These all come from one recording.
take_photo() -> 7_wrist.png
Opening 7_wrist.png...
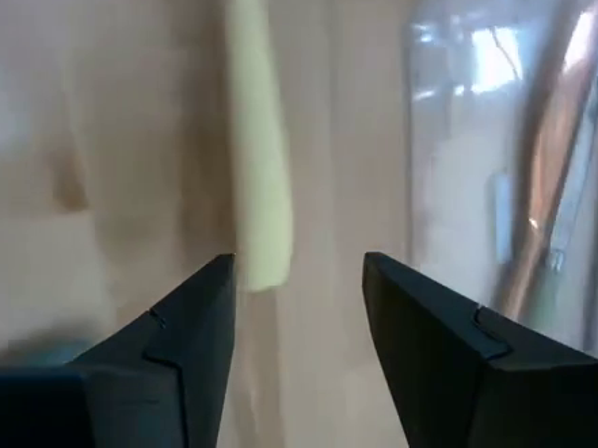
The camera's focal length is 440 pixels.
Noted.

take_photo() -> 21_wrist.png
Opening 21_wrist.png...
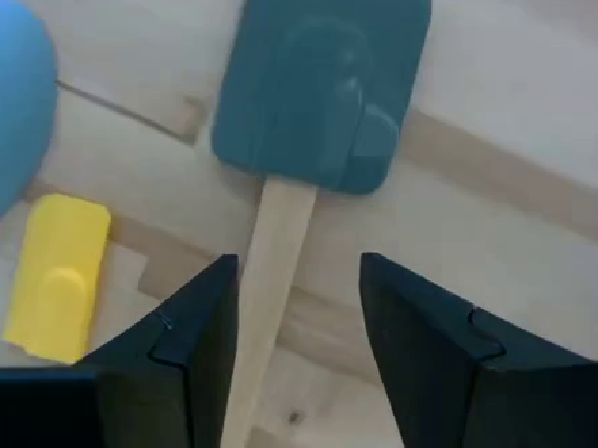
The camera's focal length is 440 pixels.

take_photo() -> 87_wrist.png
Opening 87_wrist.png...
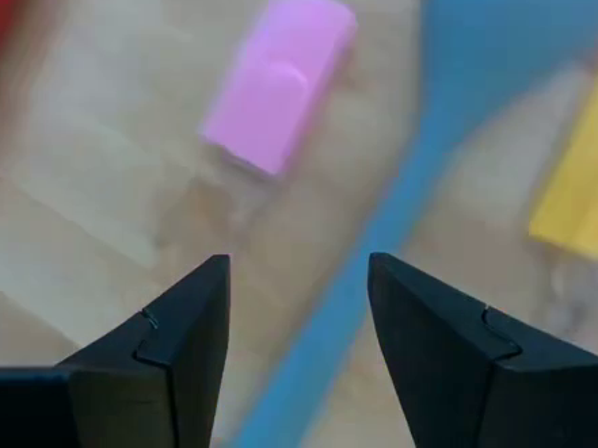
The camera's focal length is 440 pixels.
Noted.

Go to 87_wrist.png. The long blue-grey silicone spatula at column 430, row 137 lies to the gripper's right.
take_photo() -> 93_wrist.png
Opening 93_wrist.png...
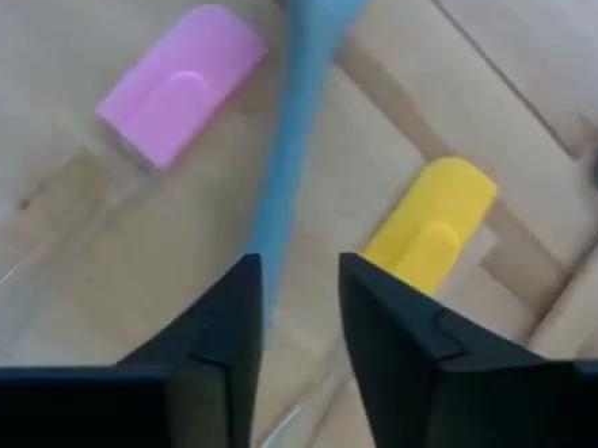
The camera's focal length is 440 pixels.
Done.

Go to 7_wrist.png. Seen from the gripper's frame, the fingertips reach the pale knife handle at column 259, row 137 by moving 0.5 inches to the left, 1.0 inches up and 2.0 inches forward.
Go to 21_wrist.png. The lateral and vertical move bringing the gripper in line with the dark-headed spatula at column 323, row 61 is 0.3 inches to the right and 1.9 inches up.
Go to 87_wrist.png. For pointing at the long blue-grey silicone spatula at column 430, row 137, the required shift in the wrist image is up.
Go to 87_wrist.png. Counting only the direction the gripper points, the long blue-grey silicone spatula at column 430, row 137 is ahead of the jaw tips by 1.6 inches.
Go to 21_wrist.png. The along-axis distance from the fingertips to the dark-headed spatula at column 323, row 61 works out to 2.1 inches.
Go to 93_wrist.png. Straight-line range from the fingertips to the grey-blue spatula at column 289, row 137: 2.7 inches.
